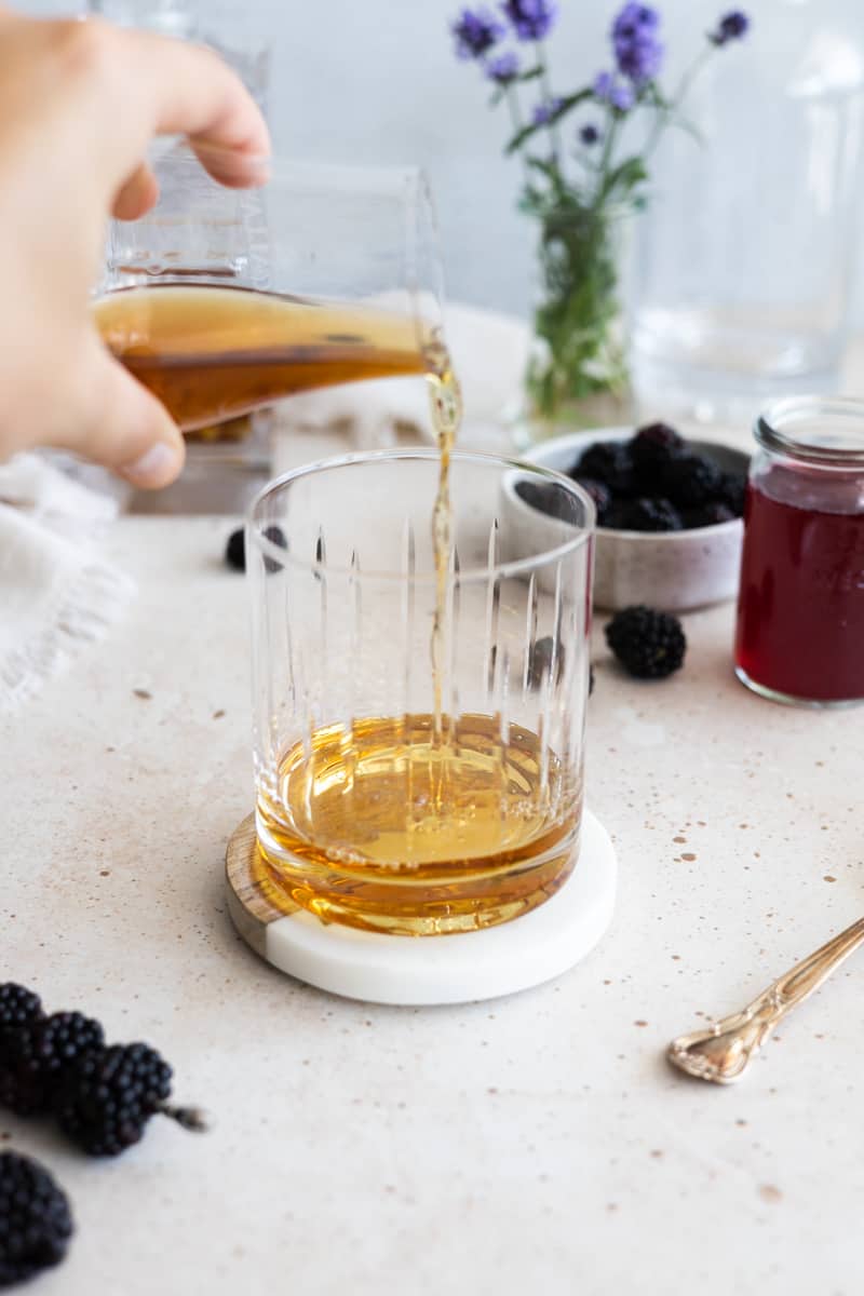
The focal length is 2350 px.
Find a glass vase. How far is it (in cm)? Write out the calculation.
Position in the image: (578, 325)
Opposite edges: (565, 432), (591, 212)
Size in the image = √((591 − 565)² + (432 − 212)²) = 222 px
True size ≈ 8.6 cm
Depth = focal length × true size ÷ size in the image = 2350 × 8.6 ÷ 222 = 91.0 cm
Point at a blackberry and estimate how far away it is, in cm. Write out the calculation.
Position in the image: (117, 1097)
Opposite edges: (59, 1123), (170, 1074)
Size in the image = √((170 − 59)² + (1123 − 1074)²) = 121 px
True size ≈ 2.8 cm
Depth = focal length × true size ÷ size in the image = 2350 × 2.8 ÷ 121 = 54.4 cm
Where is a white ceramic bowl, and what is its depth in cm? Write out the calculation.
Position in the image: (648, 552)
Opposite edges: (513, 477), (736, 585)
Size in the image = √((736 − 513)² + (585 − 477)²) = 248 px
True size ≈ 8.1 cm
Depth = focal length × true size ÷ size in the image = 2350 × 8.1 ÷ 248 = 76.8 cm
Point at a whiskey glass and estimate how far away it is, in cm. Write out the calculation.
Position in the image: (382, 713)
Opposite edges: (417, 453), (417, 934)
Size in the image = 934 − 453 = 481 px
True size ≈ 12.6 cm
Depth = focal length × true size ÷ size in the image = 2350 × 12.6 ÷ 481 = 61.6 cm
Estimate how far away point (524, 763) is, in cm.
61.0
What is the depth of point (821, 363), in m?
0.96
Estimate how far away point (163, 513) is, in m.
0.85
